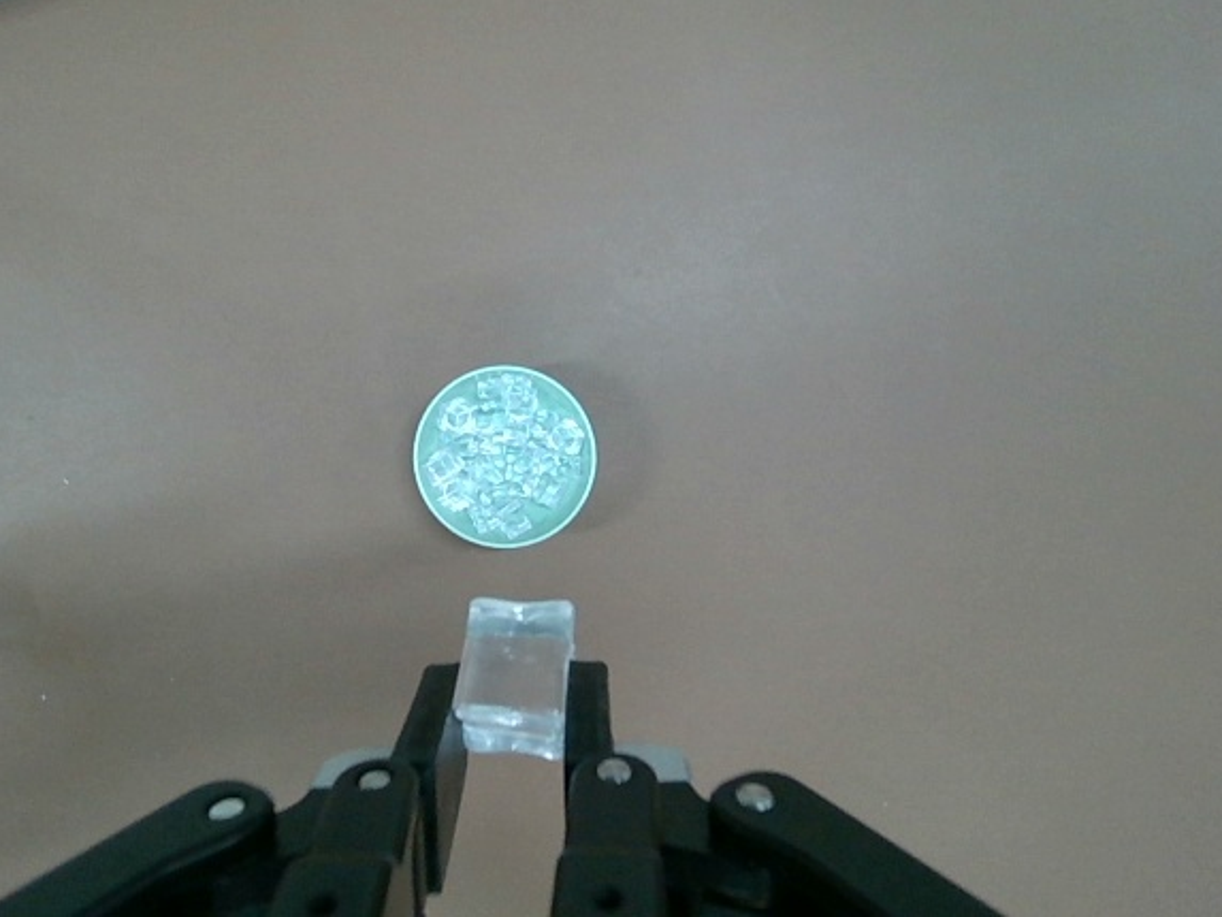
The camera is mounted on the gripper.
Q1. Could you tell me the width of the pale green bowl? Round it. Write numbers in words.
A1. Thirteen centimetres.

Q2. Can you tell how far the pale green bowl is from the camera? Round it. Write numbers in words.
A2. Sixty-three centimetres.

